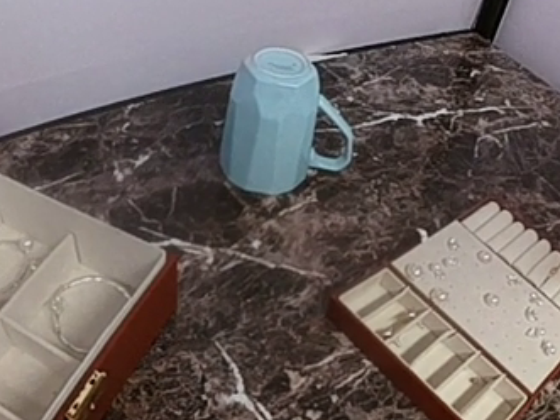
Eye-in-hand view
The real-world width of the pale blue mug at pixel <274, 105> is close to 10 cm.
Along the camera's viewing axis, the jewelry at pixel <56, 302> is 38 cm out.
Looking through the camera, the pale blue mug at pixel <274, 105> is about 45 cm away.
